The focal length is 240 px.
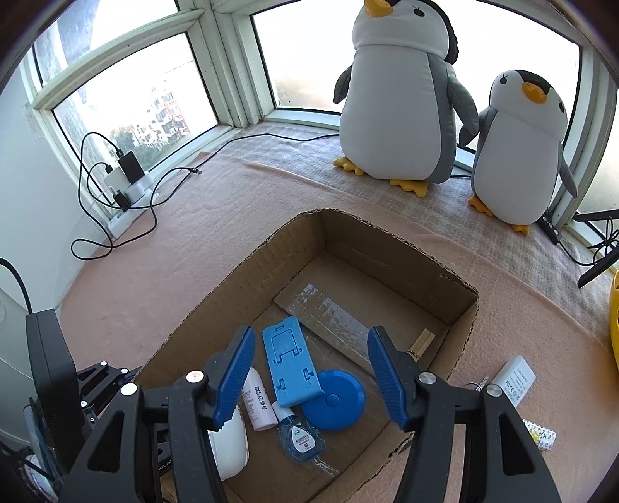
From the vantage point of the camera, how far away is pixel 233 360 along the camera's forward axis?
3.38 inches

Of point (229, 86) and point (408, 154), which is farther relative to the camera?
point (229, 86)

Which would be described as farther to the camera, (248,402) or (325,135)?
(325,135)

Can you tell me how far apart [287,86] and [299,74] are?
55 millimetres

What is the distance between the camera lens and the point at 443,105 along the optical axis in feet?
0.677

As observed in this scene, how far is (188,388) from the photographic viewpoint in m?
0.067

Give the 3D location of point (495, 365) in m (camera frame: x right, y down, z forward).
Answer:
(0.173, 0.091, 0.161)

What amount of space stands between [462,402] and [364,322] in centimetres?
14.5

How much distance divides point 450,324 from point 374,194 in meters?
0.199

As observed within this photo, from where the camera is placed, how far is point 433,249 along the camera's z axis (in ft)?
0.796

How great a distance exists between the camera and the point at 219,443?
11.9 centimetres

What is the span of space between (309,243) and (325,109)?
0.397 metres

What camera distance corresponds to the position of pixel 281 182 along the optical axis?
1.155 feet

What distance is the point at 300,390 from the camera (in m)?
0.164

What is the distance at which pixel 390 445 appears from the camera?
112mm

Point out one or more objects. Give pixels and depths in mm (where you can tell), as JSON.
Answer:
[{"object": "pink bottle", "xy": [257, 402], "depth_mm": 162}, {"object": "blue round disc", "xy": [337, 402], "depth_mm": 160}, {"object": "white charger", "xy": [515, 381]}, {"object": "blue phone stand", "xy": [290, 364], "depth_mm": 182}, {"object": "wooden peg", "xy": [422, 343], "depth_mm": 172}, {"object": "small blue bottle", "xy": [302, 441], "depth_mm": 142}]

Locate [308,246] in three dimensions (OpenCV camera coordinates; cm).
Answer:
(-0.2, -2.3, 24.0)

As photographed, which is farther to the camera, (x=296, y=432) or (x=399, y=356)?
(x=296, y=432)
